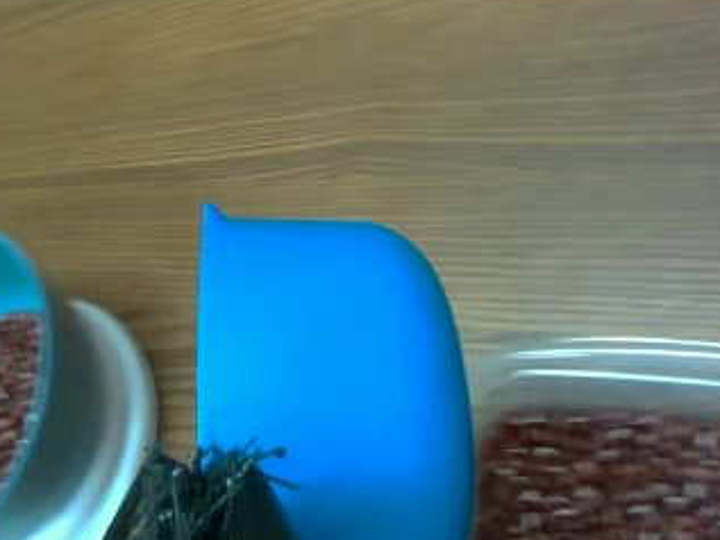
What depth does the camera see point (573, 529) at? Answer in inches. roughly 10.5 in
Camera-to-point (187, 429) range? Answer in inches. roughly 14.7 in
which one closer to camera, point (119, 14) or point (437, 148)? point (437, 148)
